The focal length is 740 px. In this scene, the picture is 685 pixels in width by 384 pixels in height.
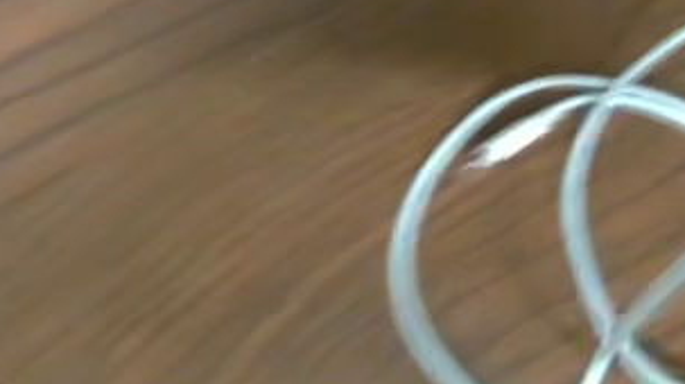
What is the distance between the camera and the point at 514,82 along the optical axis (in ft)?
0.722

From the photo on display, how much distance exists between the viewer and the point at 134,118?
24.1cm

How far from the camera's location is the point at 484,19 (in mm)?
224

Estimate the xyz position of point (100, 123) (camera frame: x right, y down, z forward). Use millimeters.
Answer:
(-80, -23, 243)

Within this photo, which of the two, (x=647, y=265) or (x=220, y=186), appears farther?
(x=220, y=186)

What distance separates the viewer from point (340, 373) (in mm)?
220

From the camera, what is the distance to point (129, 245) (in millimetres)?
237

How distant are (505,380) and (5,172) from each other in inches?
6.92

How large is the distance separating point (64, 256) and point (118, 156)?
37 mm

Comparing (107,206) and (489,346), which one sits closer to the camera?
(489,346)

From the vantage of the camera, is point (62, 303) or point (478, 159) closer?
point (478, 159)

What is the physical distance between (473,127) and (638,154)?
4.8cm

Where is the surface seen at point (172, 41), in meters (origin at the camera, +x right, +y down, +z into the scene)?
(-0.055, -0.049, 0.242)

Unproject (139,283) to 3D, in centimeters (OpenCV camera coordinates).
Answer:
(-6.5, 2.9, 23.5)

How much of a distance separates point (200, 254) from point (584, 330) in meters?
0.119

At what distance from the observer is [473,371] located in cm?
21.3

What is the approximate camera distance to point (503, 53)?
0.727 ft

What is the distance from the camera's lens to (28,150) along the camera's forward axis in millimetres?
247

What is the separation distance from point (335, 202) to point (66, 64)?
0.340 feet

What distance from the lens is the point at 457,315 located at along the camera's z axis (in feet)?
0.708

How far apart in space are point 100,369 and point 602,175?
16.7cm
